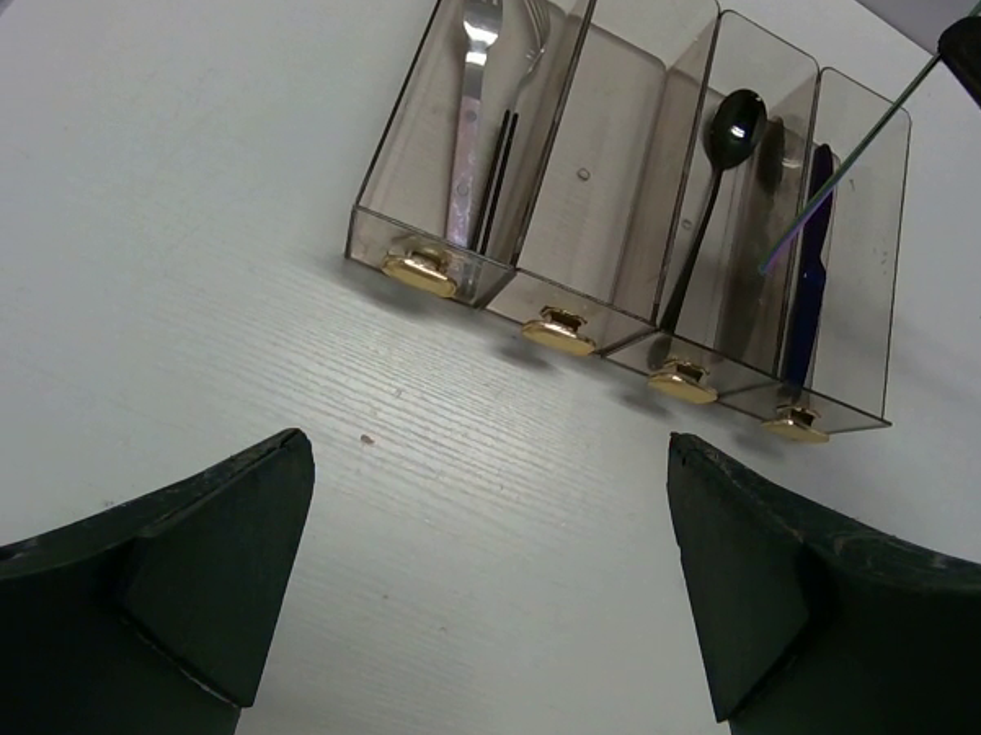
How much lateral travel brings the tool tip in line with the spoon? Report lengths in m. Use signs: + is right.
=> +0.156
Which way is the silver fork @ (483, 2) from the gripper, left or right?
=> left
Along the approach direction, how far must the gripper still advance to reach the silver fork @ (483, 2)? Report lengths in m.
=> 0.335
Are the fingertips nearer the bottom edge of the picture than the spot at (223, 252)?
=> yes
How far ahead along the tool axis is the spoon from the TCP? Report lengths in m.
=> 0.318
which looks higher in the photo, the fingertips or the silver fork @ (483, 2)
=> the silver fork @ (483, 2)
